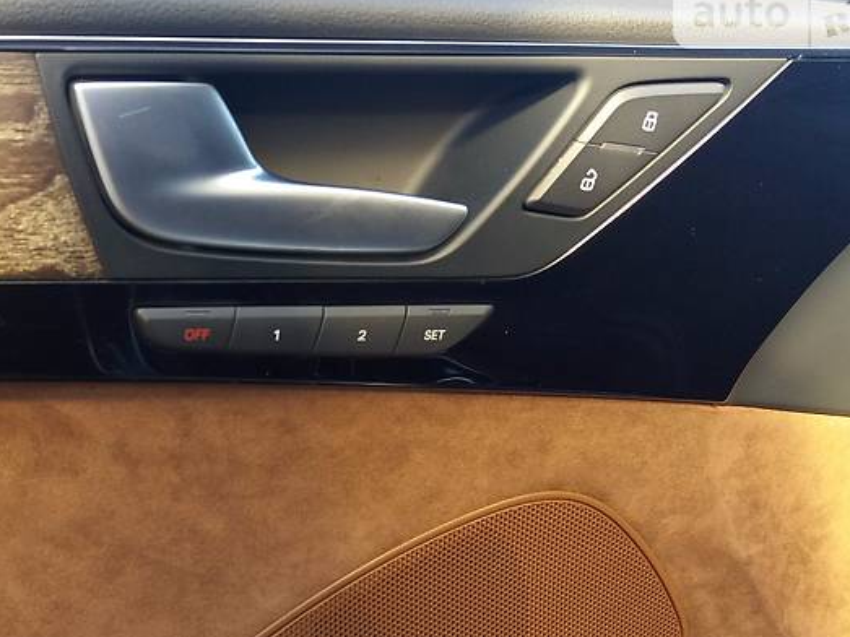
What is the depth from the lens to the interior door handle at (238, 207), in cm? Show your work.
Edges: (103, 189), (468, 209)
True size across the view: about 11.6 cm
Apparent size = sqrt((468 - 103)^2 + (209 - 189)^2) = 366 px
Focal length: about 1050 px
Depth = focal length * true size / apparent size = 1050 * 11.6 / 366 = 33.3 cm
